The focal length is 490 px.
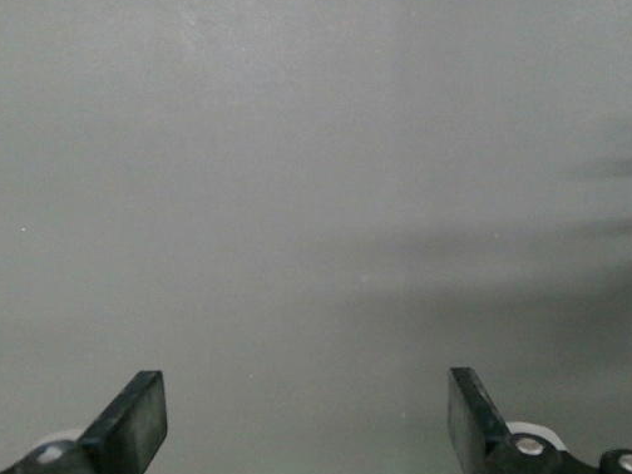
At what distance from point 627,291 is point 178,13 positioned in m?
0.589

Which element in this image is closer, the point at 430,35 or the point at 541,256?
the point at 430,35

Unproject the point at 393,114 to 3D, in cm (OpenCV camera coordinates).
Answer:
(8.3, -13.1, 51.3)

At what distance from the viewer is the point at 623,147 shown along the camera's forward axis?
1.677 ft

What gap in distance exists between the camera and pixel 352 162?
0.528 metres

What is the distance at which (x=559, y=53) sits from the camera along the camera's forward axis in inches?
19.27

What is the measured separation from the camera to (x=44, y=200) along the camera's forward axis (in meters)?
0.554

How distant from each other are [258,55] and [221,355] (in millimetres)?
347

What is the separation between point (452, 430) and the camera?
0.147 m

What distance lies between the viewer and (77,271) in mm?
574

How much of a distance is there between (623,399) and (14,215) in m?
0.755

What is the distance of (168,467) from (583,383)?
1.736 feet

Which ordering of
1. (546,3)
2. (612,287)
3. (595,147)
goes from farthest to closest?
(612,287) → (595,147) → (546,3)

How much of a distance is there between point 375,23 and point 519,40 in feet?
0.500

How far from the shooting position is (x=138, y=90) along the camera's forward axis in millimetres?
519

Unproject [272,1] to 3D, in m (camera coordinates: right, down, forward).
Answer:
(-0.044, -0.242, 0.490)

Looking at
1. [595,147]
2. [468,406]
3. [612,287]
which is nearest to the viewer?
[468,406]

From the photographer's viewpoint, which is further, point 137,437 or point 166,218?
point 166,218

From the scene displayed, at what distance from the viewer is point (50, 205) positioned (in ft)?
1.821

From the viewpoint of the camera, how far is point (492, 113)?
50.8cm

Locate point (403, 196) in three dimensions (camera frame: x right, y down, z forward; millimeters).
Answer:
(97, -46, 535)

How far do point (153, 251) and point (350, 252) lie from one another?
0.225 metres

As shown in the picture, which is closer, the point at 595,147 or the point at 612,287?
the point at 595,147
